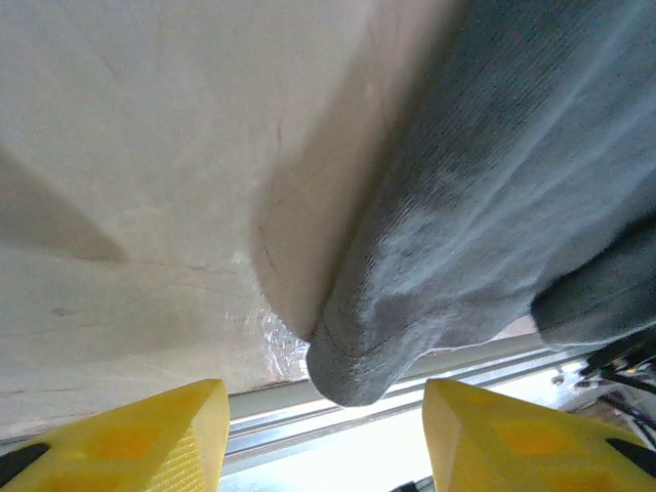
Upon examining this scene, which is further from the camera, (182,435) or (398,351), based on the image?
(398,351)

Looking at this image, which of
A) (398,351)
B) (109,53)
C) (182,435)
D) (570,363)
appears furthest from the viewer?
(570,363)

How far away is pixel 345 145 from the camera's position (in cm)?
6.7

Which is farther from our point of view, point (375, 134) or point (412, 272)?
point (412, 272)

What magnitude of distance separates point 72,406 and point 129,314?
0.043m

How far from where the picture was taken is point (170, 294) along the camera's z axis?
0.081m

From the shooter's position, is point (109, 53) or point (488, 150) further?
point (488, 150)

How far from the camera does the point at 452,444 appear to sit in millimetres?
74

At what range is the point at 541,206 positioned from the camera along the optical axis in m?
0.095

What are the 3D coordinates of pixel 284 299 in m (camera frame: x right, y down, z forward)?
(-0.009, 0.013, 0.098)

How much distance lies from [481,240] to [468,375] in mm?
156

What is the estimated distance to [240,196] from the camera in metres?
0.068

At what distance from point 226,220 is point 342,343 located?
47 millimetres

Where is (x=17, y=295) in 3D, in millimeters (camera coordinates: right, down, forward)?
(-51, 8, 67)

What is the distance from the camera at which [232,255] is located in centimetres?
7.9

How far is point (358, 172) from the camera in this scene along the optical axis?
7.3 cm

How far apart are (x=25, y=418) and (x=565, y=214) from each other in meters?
0.144

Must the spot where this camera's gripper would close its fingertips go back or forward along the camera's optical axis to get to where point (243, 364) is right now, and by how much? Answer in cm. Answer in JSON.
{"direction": "forward", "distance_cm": 2.5}

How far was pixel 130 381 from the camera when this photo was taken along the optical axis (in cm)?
10.3

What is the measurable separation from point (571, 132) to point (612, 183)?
3.0 cm

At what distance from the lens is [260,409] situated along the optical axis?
0.153 m

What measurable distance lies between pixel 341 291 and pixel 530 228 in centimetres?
5.1

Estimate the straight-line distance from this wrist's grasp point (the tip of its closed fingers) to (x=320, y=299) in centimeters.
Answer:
2.5

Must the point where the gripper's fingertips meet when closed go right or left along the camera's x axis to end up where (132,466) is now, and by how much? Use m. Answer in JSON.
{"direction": "left", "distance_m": 0.028}

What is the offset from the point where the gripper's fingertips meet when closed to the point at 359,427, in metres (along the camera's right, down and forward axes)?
(0.020, 0.066, 0.132)

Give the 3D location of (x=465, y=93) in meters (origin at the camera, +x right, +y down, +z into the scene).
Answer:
(0.022, -0.023, 0.060)

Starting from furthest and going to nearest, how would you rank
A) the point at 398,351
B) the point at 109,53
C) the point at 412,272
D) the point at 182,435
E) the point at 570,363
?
the point at 570,363, the point at 398,351, the point at 412,272, the point at 182,435, the point at 109,53
